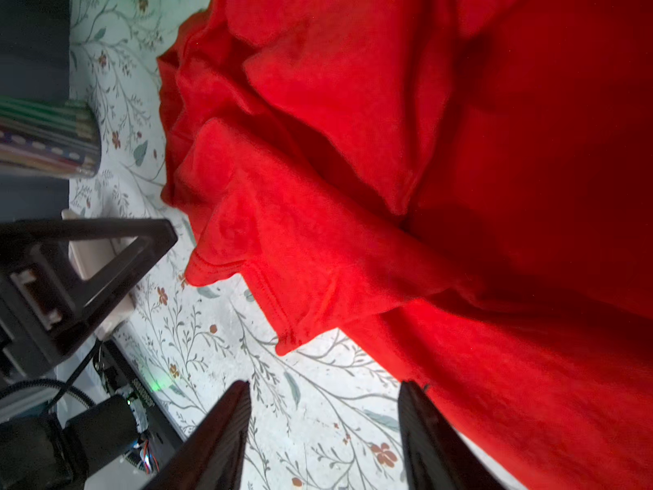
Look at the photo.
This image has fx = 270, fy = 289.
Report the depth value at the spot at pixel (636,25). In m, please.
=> 0.088 metres
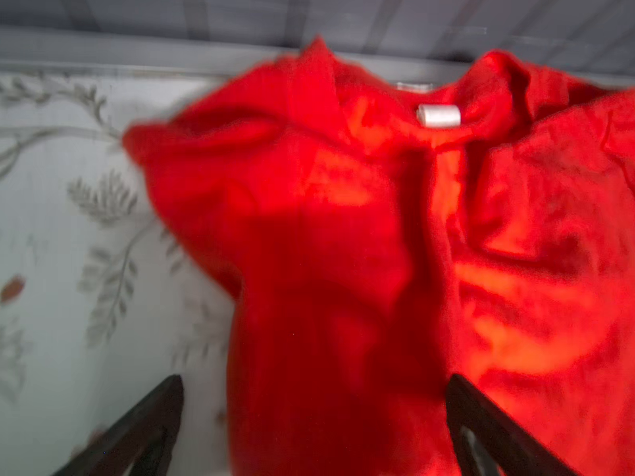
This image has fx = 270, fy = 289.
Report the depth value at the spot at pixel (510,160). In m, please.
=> 0.148 metres
